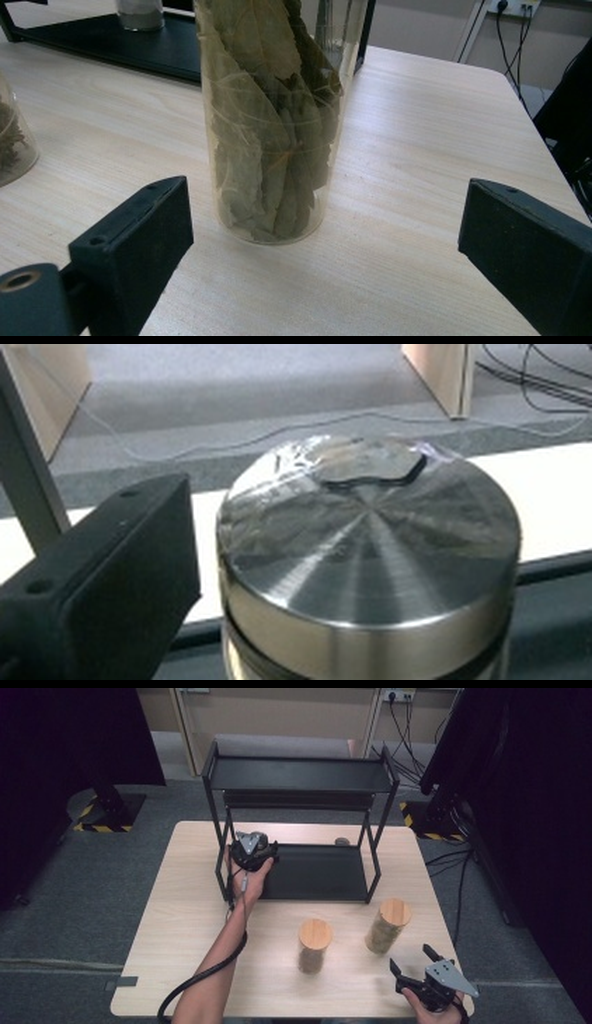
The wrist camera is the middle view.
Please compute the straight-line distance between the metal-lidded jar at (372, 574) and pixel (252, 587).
18 mm
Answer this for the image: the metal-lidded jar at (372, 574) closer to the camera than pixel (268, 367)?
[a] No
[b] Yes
b
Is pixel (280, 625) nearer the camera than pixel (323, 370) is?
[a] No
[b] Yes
b
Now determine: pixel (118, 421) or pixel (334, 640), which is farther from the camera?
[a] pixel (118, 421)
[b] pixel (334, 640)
a
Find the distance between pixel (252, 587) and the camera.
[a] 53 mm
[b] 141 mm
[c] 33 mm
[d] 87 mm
d
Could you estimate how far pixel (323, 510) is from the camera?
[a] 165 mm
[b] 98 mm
b
